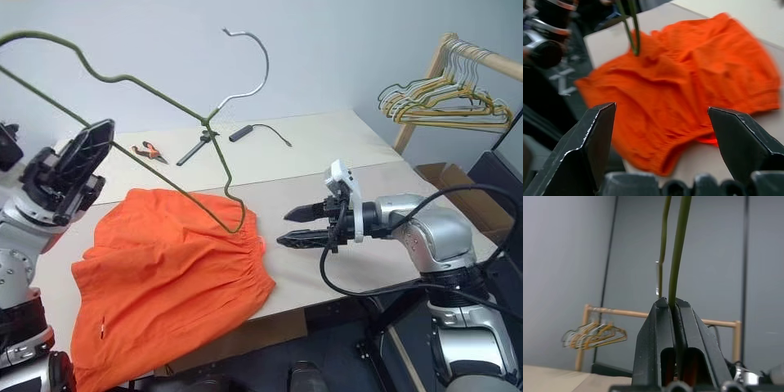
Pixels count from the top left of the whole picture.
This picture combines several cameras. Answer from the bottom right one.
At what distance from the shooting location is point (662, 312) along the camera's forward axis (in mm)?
74

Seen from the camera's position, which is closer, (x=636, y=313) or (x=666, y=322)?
(x=666, y=322)

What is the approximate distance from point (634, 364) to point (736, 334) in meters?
0.744

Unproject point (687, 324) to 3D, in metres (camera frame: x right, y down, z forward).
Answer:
(0.015, 0.013, 0.069)

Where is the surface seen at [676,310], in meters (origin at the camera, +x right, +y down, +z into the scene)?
(0.012, 0.008, 0.077)

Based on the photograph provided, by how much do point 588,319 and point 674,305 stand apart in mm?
789

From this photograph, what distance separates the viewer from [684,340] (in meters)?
0.064

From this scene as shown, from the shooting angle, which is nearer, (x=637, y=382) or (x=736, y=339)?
(x=637, y=382)

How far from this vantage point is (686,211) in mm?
60

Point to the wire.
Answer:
(680,245)

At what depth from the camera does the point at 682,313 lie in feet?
0.243

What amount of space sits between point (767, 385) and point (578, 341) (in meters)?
0.733

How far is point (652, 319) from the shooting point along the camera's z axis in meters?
0.072

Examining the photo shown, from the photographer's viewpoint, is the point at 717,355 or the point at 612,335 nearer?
the point at 717,355

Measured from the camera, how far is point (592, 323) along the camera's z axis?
2.532ft

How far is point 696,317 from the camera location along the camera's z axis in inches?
2.92

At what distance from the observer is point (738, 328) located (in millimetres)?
691
